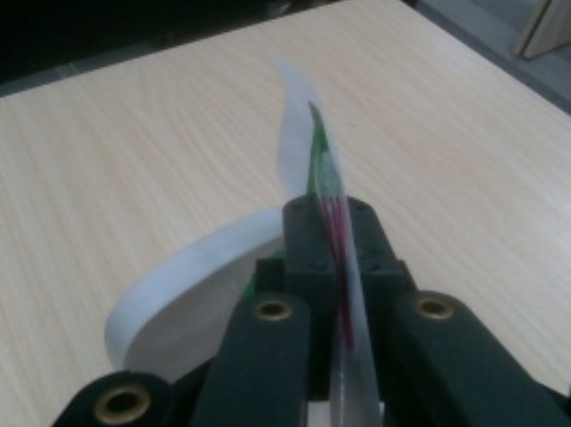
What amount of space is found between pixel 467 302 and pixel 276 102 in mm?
240

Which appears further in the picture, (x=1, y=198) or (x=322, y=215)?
(x=1, y=198)

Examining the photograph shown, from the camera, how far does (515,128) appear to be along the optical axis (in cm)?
44.6

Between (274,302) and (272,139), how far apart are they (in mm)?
346

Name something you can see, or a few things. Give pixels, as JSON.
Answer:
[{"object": "thin sealing film", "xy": [320, 170]}]

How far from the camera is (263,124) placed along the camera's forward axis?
42.2 cm

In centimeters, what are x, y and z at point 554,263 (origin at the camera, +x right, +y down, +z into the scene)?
(20.2, 3.7, 35.6)

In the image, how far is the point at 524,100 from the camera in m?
0.475

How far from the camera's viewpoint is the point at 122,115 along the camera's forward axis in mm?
414

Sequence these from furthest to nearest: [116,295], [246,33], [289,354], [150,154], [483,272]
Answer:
[246,33] → [150,154] → [483,272] → [116,295] → [289,354]

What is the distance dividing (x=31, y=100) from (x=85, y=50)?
59.9cm

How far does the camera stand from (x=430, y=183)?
39.5 centimetres

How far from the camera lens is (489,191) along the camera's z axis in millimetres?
395

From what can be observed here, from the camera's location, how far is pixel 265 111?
432 millimetres

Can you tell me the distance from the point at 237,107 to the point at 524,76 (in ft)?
4.863

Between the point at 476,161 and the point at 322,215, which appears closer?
the point at 322,215

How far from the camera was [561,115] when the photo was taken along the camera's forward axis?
18.24 inches

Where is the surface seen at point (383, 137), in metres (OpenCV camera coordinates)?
(0.088, -0.068, 0.424)
